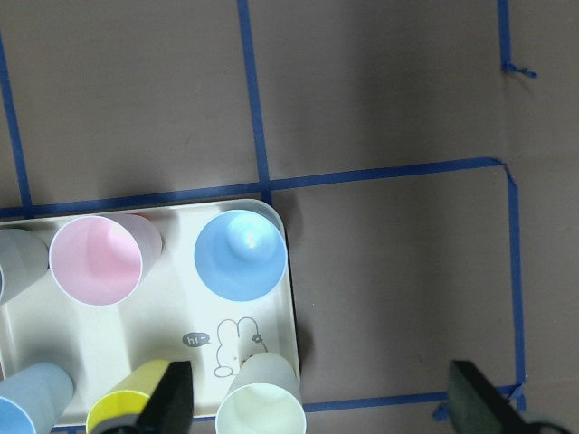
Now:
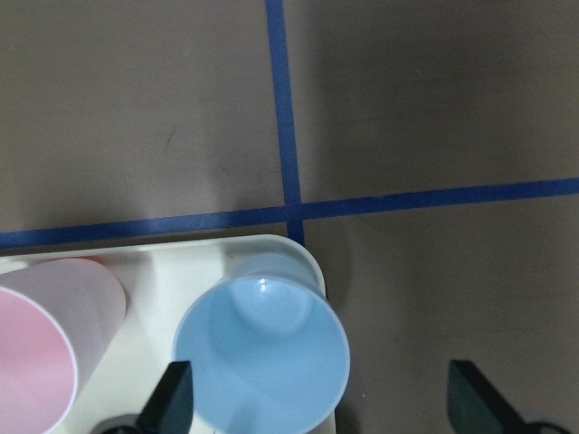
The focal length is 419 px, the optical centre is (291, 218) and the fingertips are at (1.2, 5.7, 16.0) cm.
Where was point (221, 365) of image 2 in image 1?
[220, 272]
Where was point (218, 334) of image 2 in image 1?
[218, 256]
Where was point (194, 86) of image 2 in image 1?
[202, 109]
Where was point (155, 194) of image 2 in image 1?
[179, 176]
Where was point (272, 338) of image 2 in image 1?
[252, 264]
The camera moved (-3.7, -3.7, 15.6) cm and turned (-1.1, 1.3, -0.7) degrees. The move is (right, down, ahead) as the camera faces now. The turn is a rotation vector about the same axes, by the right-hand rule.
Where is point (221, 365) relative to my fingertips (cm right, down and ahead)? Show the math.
Match in image 1: (220, 272)
Lens distortion: small
Corrected for the turn = (220, 272) rotated by (1.1, -1.3, 0.7) degrees = (210, 263)
Parallax in y = 263 − 365 = -102 px
Pixels from centre = 263 − 218 = 45 px
Depth = (focal length × move down − pixels from centre × move ahead) ÷ parallax = (419 × (-3.7) − 45 × 15.6) ÷ (-102) = (-1550.3 − 702) ÷ (-102) = -2252.3 ÷ (-102) = 22.1 cm
Right of the camera = (x − centre x) × depth ÷ focal length = (221 − 291) × 22.1 ÷ 419 = -3.7 cm
Down from the camera = (y − centre y) × depth ÷ focal length = (365 − 218) × 22.1 ÷ 419 = 7.8 cm
From the fingertips = (right, down, depth) − fingertips = (-3.7, 7.8, 22.1) − (1.2, 5.7, 16.0) = (-4.9, 2.1, 6.1) cm
Between the fingers? no
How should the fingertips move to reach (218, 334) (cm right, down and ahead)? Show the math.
Match in image 1: (218, 256)
Lens distortion: small
Corrected for the turn = (218, 256) rotated by (1.1, -1.3, 0.7) degrees = (208, 247)
Parallax in y = 247 − 334 = -87 px
Pixels from centre = 247 − 218 = 29 px
Depth = (focal length × move down − pixels from centre × move ahead) ÷ parallax = (419 × (-3.7) − 29 × 15.6) ÷ (-87) = (-1550.3 − 452.4) ÷ (-87) = -2002.7 ÷ (-87) = 23.0 cm
Right of the camera = (x − centre x) × depth ÷ focal length = (218 − 291) × 23.0 ÷ 419 = -4.0 cm
Down from the camera = (y − centre y) × depth ÷ focal length = (334 − 218) × 23.0 ÷ 419 = 6.4 cm
From the fingertips = (right, down, depth) − fingertips = (-4.0, 6.4, 23.0) − (1.2, 5.7, 16.0) = (-5.2, 0.7, 7.0) cm
Between the fingers? no
